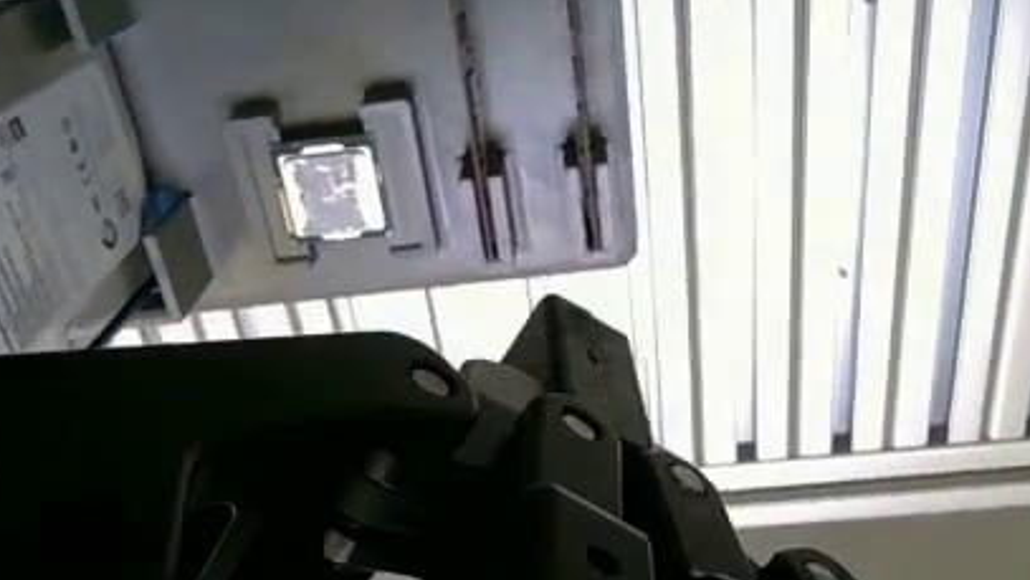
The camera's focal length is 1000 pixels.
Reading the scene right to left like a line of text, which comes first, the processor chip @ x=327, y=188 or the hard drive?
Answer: the processor chip
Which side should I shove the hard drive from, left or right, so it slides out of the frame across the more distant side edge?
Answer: left
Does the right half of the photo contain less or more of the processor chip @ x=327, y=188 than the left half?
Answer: less
